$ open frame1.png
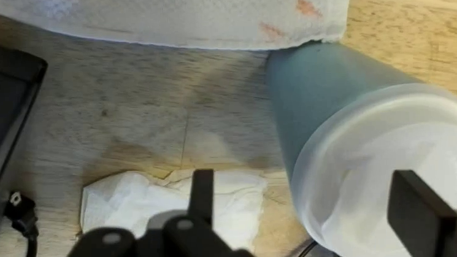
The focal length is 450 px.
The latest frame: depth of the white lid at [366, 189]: 7.6 inches
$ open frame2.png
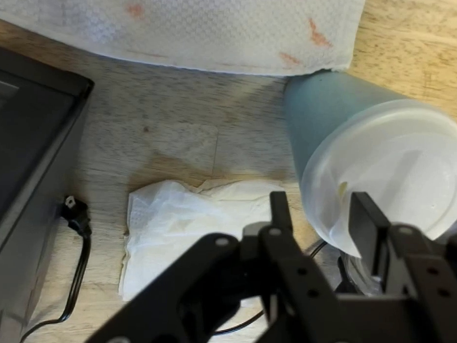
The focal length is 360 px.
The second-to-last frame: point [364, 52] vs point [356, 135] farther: point [364, 52]
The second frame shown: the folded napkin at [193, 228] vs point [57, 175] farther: the folded napkin at [193, 228]
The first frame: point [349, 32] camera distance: 12.4 inches
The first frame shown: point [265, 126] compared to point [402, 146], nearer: point [402, 146]
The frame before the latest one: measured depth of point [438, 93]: 7.4 inches
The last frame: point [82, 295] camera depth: 15.5 inches
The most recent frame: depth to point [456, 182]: 6.6 inches
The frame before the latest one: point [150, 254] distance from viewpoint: 4.5 inches
